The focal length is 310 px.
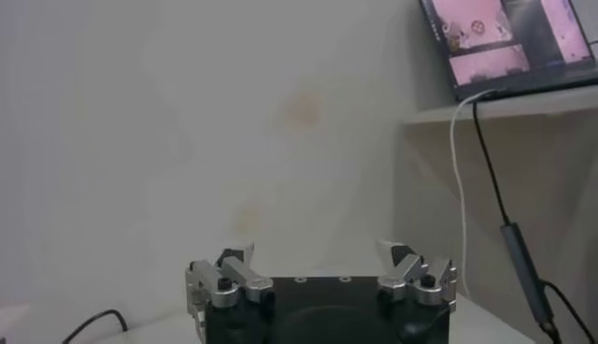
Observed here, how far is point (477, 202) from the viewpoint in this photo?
26.34 inches

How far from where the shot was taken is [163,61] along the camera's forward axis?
0.473m

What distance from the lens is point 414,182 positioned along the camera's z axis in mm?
623

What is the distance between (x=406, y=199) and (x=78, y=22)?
2.035 ft

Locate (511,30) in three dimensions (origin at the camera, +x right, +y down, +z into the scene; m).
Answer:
(0.391, -0.271, 0.574)

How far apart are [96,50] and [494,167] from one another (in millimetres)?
771

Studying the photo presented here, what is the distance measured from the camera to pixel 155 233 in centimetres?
49.7

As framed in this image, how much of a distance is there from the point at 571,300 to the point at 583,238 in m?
0.161

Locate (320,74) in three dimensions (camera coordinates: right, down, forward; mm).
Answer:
(32, -178, 544)

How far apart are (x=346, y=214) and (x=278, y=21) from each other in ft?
1.182

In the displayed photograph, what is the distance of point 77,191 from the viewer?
1.512ft

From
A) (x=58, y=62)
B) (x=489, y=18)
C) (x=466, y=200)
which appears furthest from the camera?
(x=466, y=200)

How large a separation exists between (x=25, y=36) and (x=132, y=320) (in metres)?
0.445

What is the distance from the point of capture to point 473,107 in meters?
0.406

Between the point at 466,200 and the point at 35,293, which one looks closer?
the point at 35,293

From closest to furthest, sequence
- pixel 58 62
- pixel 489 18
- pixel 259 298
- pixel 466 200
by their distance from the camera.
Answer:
pixel 259 298 < pixel 58 62 < pixel 489 18 < pixel 466 200

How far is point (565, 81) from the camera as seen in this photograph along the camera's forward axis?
37.1 cm

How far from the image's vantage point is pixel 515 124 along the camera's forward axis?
671mm

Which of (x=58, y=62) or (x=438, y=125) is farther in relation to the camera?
(x=438, y=125)

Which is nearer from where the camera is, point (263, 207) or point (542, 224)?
point (263, 207)

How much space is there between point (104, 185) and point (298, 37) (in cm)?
39.1

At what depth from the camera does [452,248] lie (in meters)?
0.668

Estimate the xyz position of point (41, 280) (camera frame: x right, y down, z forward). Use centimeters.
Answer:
(-39.0, 15.7, 46.0)
